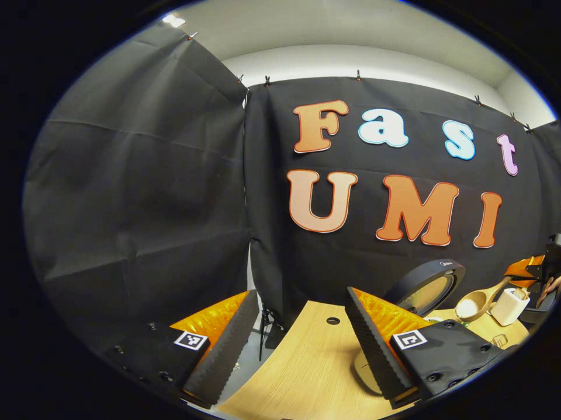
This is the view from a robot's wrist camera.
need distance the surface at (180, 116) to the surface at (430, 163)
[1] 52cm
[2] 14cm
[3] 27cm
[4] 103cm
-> 4
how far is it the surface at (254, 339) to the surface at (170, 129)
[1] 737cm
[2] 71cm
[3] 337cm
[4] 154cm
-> 4
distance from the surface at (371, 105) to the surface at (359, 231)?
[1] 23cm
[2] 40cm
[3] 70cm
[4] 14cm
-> 3
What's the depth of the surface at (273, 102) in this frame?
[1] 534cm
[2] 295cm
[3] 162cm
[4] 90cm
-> 4
